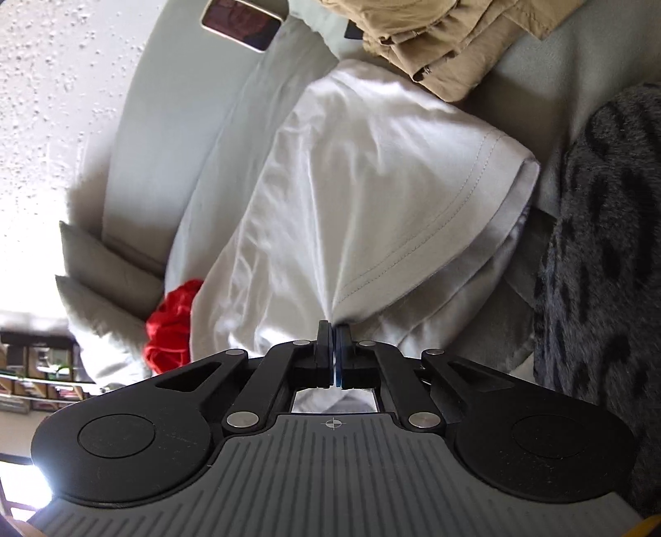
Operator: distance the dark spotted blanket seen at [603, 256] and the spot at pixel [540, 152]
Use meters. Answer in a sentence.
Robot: The distance of the dark spotted blanket seen at [603, 256] from the spot at pixel [540, 152] is about 0.073m.
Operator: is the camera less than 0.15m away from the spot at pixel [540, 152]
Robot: yes
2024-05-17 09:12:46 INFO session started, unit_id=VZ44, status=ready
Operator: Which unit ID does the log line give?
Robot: The unit ID in the log line is VZ44.
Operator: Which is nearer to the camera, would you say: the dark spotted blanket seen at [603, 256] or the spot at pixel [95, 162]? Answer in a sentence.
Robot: Of the two, the dark spotted blanket seen at [603, 256] and the spot at pixel [95, 162], the one nearest the camera is the dark spotted blanket seen at [603, 256].
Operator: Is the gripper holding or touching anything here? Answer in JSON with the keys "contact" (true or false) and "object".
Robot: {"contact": true, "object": "white cloth with a stitched hem"}
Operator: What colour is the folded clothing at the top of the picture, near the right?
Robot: It is tan.
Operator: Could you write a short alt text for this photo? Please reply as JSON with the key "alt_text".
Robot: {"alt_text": "A tilted view of a grey sofa scattered with fabrics and clothing, with a dark robotic gripper in the foreground."}
